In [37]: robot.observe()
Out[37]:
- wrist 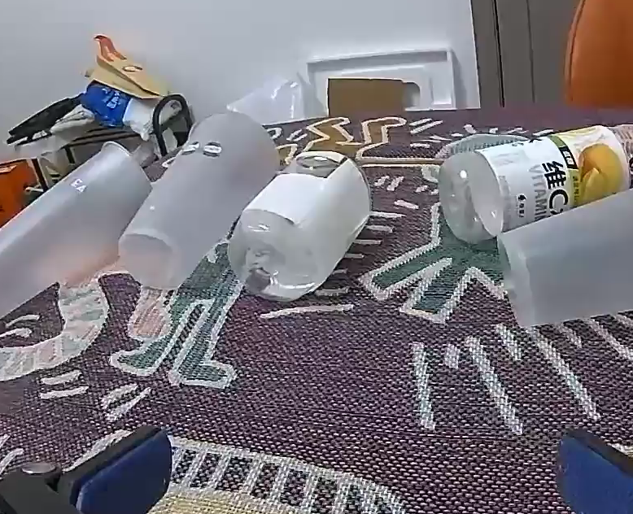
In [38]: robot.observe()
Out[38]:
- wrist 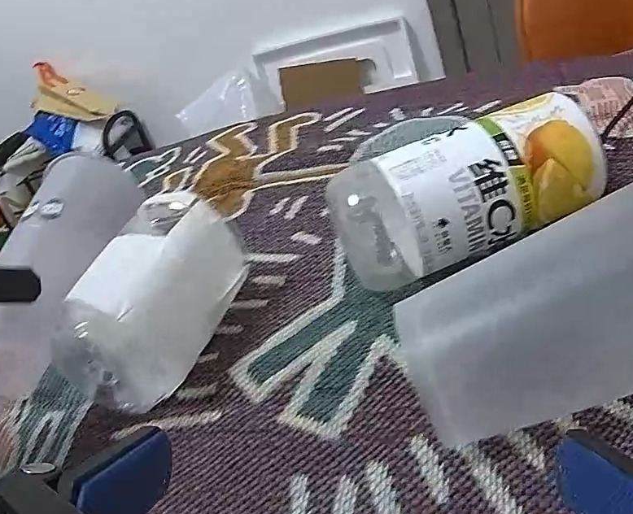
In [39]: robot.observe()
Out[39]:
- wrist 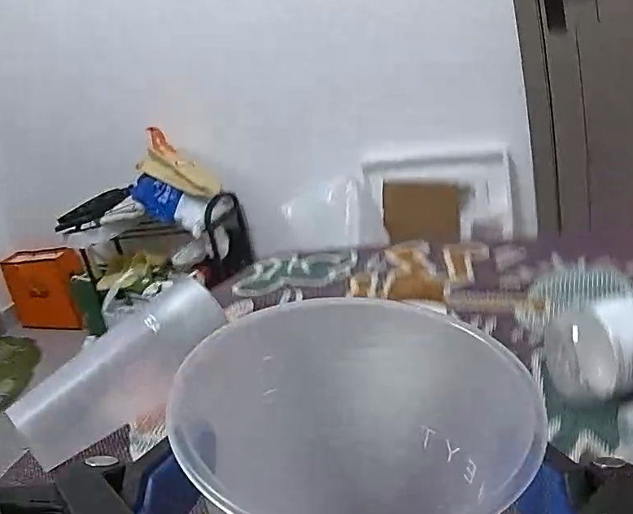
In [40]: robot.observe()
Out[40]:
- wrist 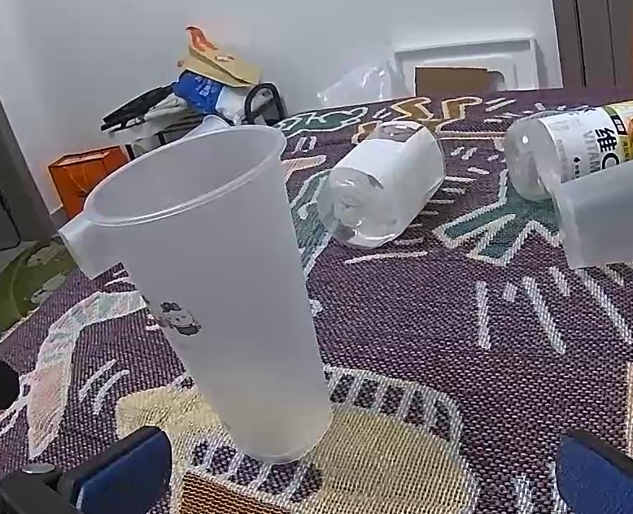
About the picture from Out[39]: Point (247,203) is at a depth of 213.1 centimeters.
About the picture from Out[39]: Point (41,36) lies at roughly 211.6 centimeters from the camera.
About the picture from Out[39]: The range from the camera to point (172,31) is 195.7 centimeters.
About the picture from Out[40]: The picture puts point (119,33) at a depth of 228.5 centimeters.
